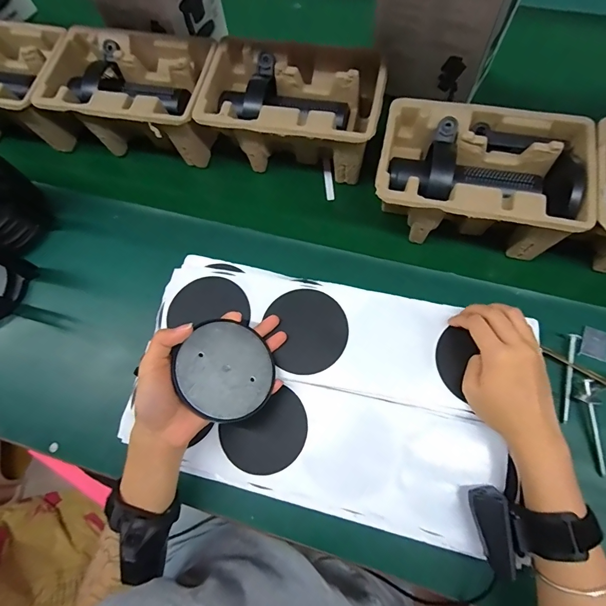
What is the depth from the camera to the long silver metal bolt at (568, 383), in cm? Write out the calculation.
Opposite edges: (574, 334), (566, 422)
Actual size across the view: about 10.0 cm
Size in pixels = sqrt((574 - 566)^2 + (422 - 334)^2) = 88 px
Focal length: about 380 px
Distance from the camera = focal length * actual size / size in pixels = 380 * 10.0 / 88 = 43.2 cm
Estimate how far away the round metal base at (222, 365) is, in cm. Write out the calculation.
Opposite edges: (170, 370), (275, 370)
Actual size across the view: about 10.2 cm
Size in pixels = 275 - 170 = 105 px
Distance from the camera = focal length * actual size / size in pixels = 380 * 10.2 / 105 = 36.9 cm
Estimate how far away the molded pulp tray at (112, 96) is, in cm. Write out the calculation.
Opposite edges: (32, 95), (198, 93)
Actual size across the view: about 24.1 cm
Size in pixels = sqrt((198 - 32)^2 + (95 - 93)^2) = 166 px
Distance from the camera = focal length * actual size / size in pixels = 380 * 24.1 / 166 = 55.2 cm
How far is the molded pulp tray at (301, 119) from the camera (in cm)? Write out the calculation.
Opposite edges: (198, 96), (379, 120)
Actual size across the view: about 25.0 cm
Size in pixels = sqrt((379 - 198)^2 + (120 - 96)^2) = 183 px
Distance from the camera = focal length * actual size / size in pixels = 380 * 25.0 / 183 = 51.9 cm
